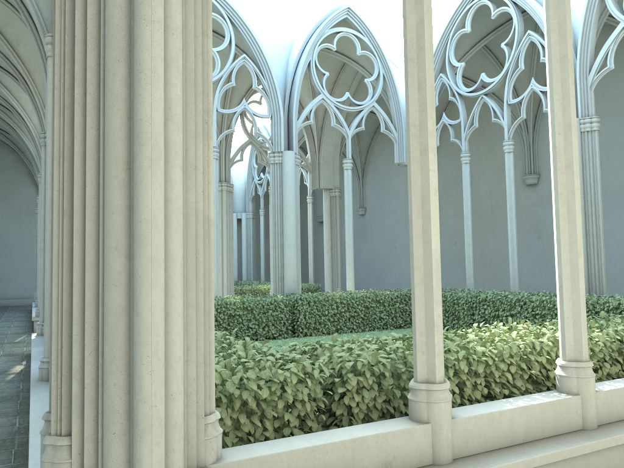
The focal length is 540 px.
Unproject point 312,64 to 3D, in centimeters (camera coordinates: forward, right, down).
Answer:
(1258, 2, -394)

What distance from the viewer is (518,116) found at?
1600cm

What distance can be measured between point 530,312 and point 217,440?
8199mm

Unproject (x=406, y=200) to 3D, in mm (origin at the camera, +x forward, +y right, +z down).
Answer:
(21260, 3728, -1331)

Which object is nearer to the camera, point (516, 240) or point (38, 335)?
point (38, 335)

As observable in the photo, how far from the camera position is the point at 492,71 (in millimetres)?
15923

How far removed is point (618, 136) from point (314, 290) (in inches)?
387

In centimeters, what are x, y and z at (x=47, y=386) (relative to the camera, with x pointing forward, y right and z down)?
(537, -262, 151)

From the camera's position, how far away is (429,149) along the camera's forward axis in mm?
3189

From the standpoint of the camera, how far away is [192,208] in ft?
8.14

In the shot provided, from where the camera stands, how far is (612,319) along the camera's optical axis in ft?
16.8

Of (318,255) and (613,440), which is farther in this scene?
(318,255)

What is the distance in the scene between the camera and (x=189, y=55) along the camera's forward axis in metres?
2.52

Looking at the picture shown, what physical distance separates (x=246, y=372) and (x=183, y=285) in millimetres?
1030

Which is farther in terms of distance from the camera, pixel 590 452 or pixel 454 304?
pixel 454 304

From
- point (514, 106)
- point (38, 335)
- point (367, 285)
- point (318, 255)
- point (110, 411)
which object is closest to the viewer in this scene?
point (110, 411)

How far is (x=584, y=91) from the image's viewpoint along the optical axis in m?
9.75

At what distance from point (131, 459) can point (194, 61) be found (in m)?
1.78

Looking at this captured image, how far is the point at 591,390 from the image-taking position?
12.0 feet

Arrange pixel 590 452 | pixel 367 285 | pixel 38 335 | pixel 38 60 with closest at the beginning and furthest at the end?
pixel 590 452 < pixel 38 335 < pixel 38 60 < pixel 367 285

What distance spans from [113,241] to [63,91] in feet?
2.31

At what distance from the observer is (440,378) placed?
3.12m

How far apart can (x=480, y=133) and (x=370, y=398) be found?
15.9 meters
